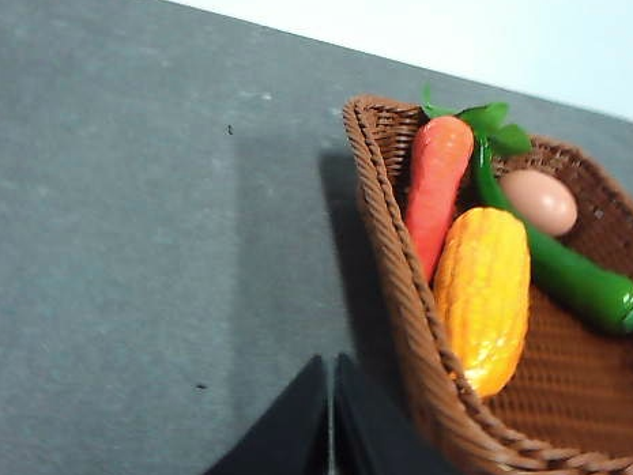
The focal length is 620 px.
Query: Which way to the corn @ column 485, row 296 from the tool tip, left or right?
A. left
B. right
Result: B
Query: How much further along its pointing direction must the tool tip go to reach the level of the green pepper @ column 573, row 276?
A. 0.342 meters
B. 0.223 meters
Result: B
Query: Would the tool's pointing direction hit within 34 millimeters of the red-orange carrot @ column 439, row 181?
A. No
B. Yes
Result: A
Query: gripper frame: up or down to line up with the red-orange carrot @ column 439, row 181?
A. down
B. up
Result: A
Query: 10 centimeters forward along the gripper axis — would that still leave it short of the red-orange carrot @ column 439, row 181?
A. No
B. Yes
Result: B
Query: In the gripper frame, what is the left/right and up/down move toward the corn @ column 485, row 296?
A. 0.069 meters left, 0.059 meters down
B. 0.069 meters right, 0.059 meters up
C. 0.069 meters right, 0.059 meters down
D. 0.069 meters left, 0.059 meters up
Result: C
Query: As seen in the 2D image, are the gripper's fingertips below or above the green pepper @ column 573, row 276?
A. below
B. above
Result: A
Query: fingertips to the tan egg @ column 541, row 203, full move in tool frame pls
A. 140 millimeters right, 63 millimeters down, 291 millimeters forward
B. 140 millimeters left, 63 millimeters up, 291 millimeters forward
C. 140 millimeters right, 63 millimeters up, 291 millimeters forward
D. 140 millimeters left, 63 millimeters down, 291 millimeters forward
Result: A
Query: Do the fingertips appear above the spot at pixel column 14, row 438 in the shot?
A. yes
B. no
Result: A
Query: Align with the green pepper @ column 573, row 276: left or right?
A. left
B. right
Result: B
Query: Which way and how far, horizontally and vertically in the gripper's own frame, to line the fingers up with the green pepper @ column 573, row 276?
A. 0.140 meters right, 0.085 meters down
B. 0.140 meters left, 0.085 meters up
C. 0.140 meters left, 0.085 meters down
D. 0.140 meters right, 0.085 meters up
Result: A
